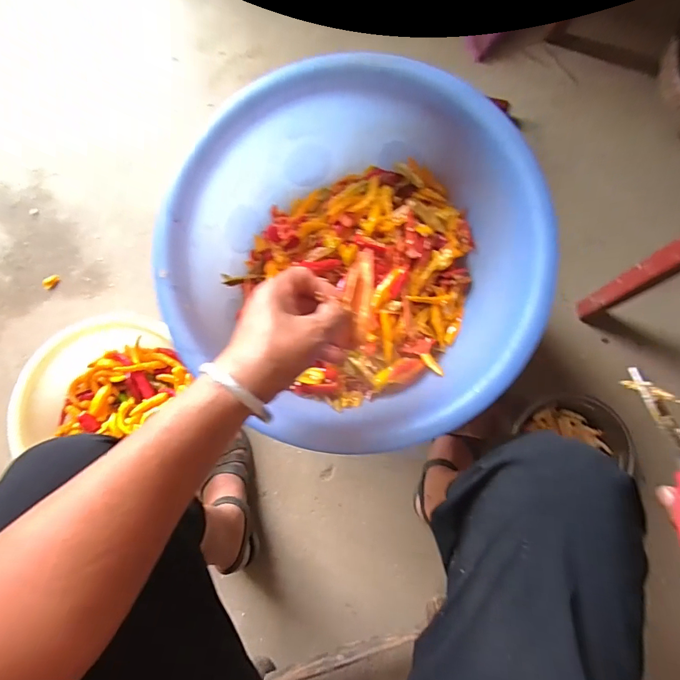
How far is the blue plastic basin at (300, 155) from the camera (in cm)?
42.0
